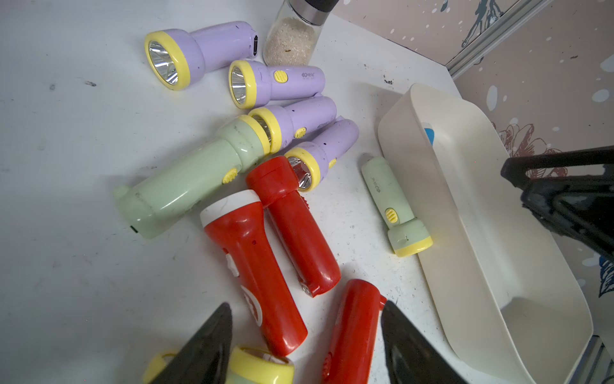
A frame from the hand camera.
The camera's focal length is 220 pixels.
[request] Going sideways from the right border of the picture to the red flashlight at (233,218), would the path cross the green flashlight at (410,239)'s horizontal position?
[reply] yes
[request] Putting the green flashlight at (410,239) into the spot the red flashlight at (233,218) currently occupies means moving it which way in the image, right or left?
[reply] left
